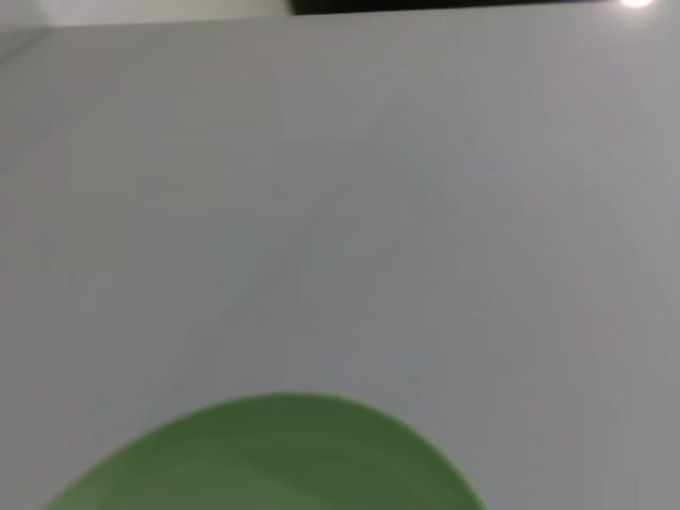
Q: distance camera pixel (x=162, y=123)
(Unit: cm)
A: roughly 45.5 centimetres
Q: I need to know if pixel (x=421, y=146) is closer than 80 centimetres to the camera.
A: yes
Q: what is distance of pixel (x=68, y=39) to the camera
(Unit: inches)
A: roughly 22.4 inches
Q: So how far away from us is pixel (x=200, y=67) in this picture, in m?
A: roughly 0.509 metres
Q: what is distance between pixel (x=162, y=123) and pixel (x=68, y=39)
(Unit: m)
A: roughly 0.187 metres
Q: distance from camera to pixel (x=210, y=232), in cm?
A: roughly 36.8 centimetres
